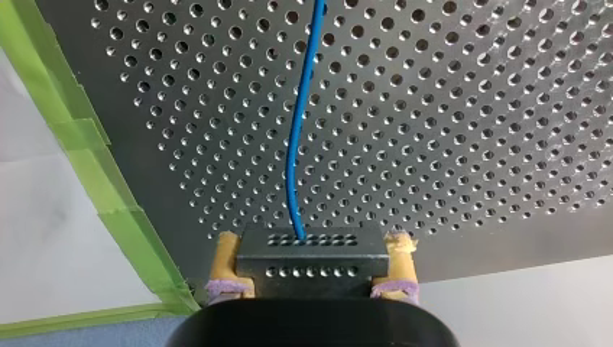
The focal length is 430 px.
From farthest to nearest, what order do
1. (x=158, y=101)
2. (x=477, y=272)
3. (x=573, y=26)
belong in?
(x=477, y=272), (x=158, y=101), (x=573, y=26)

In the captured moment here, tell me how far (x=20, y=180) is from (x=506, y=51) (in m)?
0.405

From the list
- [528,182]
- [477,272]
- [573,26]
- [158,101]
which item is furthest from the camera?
[477,272]

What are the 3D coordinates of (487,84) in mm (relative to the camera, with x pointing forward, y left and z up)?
(316, -130, 73)

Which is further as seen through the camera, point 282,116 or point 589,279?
point 589,279

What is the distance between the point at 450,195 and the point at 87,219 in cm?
32.8

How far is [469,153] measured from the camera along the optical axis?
346 mm

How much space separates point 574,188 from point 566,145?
1.86 inches

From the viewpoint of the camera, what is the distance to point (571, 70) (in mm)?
305

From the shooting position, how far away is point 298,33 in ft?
0.970

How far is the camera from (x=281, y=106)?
0.327 meters

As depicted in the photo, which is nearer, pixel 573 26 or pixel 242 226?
pixel 573 26

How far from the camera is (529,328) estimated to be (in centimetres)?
48.5

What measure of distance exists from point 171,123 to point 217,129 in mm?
36

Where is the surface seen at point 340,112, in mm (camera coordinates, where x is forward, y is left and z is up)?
(328, -24, 56)

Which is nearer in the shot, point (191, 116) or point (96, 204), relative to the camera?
point (191, 116)

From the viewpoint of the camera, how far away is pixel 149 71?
31.8cm

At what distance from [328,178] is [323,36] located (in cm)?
11.8

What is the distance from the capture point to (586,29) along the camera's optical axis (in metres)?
0.287

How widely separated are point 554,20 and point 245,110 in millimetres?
220

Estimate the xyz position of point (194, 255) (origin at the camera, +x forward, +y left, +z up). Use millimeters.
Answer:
(424, 111, -68)

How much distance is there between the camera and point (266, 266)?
114mm

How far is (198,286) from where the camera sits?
451mm
